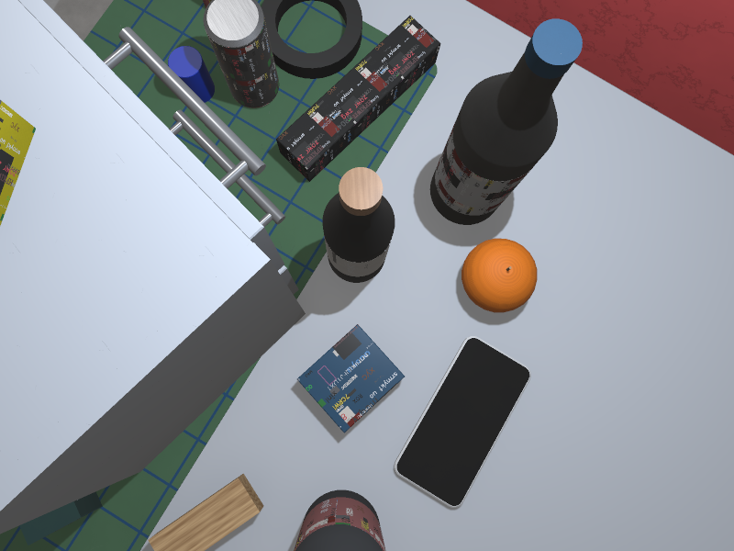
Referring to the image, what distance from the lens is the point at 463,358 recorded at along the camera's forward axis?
638mm

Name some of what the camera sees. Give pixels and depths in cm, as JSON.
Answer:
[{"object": "box", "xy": [350, 377], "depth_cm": 61.2}, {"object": "phone", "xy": [462, 421], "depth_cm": 62.8}]

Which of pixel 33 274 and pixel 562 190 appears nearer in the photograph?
pixel 33 274

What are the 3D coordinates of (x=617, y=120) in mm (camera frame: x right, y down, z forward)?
(274, -169, 693)

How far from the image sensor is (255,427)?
63.0cm

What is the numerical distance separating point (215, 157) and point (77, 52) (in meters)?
0.204

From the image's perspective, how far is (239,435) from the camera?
628 mm

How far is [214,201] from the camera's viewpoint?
0.376 metres

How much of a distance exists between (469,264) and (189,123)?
295 mm

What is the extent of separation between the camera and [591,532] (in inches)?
24.52

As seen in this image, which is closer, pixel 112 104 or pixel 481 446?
pixel 112 104

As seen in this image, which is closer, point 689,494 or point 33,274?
point 33,274

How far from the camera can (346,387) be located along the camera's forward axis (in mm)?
611

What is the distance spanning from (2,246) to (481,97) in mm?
330

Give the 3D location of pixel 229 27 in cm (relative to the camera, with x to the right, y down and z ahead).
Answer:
(-11.9, -21.6, 55.2)

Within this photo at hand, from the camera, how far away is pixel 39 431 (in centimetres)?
33.7

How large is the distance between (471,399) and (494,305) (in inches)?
3.92

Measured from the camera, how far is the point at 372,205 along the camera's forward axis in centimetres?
43.0
